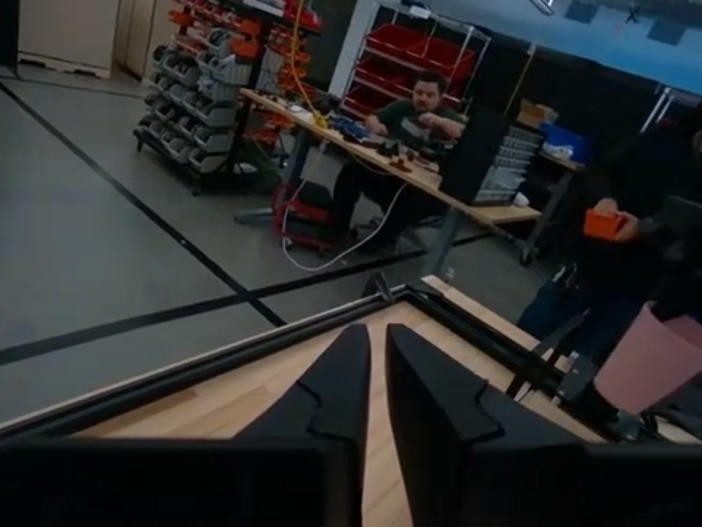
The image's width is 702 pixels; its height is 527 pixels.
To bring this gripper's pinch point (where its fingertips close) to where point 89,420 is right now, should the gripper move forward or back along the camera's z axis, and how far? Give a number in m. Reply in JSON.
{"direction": "forward", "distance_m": 0.320}

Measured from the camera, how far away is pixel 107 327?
1828 millimetres

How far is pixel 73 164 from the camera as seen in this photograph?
3.067m

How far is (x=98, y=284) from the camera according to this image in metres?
2.048

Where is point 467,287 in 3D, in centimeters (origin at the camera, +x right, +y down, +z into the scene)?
(86.2, 18.1, 355.5)

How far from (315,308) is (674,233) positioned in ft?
6.962

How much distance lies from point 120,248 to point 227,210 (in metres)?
1.018

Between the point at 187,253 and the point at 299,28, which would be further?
the point at 299,28

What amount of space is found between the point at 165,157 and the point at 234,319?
7.060 ft

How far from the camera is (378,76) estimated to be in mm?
5439

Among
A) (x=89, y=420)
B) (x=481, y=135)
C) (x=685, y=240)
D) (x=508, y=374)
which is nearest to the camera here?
(x=89, y=420)

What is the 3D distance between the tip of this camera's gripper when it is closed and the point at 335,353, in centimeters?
2.5

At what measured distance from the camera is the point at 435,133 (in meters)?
2.810

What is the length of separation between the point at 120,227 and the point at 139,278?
538mm

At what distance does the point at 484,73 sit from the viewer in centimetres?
503.6

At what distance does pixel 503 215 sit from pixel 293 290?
1.165 m

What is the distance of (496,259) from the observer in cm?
448.5

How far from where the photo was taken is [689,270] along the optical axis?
0.499 m

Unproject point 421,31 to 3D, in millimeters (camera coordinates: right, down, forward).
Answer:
(773, -2544, 5224)

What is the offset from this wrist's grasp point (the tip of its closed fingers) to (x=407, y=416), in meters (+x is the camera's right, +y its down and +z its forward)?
(0.003, 0.008, -0.024)

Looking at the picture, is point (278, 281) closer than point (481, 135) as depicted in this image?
No

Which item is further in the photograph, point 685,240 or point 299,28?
point 299,28

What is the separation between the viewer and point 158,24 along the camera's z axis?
5.076 m

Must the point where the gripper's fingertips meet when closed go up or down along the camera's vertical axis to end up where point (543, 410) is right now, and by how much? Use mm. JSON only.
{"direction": "down", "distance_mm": 208}

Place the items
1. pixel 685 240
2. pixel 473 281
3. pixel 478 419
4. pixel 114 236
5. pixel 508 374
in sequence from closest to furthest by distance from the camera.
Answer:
pixel 478 419, pixel 685 240, pixel 508 374, pixel 114 236, pixel 473 281

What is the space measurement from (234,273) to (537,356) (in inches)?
77.90

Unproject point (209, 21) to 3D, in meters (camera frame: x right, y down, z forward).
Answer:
(-0.992, -1.695, 3.284)
